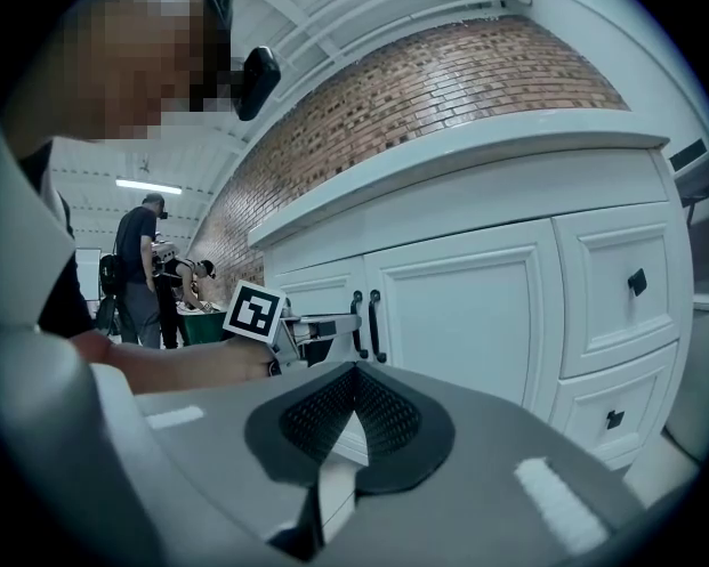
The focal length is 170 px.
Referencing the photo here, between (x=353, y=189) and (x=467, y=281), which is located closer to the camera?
(x=467, y=281)

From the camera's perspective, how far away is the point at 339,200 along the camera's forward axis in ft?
0.894

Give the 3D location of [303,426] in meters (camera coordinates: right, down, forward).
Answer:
(-0.023, 0.064, 0.063)

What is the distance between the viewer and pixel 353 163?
83.2cm

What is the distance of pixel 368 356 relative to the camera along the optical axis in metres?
0.291

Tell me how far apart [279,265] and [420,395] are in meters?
0.436

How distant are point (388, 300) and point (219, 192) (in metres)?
3.605

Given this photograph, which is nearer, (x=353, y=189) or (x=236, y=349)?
(x=236, y=349)

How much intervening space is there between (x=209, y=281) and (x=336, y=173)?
317.6 centimetres

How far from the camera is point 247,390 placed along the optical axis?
6.5 cm

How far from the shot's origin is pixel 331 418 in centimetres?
8.1

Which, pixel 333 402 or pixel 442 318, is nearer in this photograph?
pixel 333 402

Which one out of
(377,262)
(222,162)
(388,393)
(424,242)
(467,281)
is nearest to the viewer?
(388,393)

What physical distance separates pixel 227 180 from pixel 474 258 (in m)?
3.329

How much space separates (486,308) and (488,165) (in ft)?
0.640

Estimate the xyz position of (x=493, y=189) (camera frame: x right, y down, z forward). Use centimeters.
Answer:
(18.5, -12.3, 17.4)

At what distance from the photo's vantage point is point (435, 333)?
0.750 ft

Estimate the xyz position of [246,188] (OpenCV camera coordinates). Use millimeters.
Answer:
(-1257, -1090, 1650)

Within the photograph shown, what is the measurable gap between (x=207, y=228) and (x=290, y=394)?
4.222 metres

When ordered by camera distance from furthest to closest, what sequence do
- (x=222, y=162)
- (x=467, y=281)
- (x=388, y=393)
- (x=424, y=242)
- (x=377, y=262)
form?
(x=222, y=162)
(x=377, y=262)
(x=424, y=242)
(x=467, y=281)
(x=388, y=393)

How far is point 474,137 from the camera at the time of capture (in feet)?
0.491

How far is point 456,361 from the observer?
213 mm

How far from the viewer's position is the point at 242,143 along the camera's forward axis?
1874 millimetres
